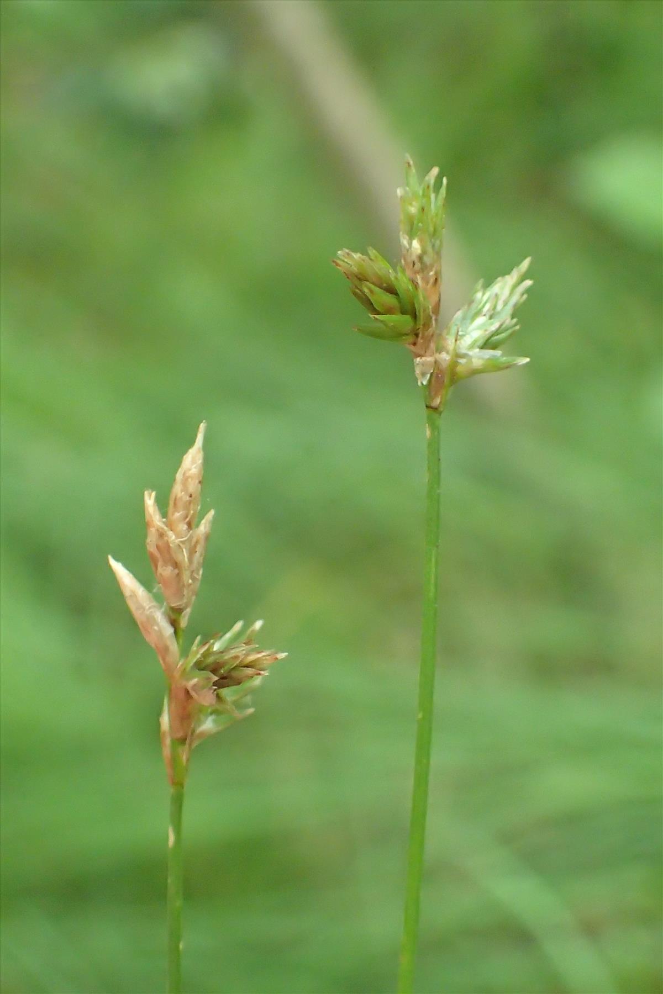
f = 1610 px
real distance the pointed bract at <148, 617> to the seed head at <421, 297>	1.2 in.
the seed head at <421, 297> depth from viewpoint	4.3 in.
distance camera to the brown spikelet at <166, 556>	4.4 in.
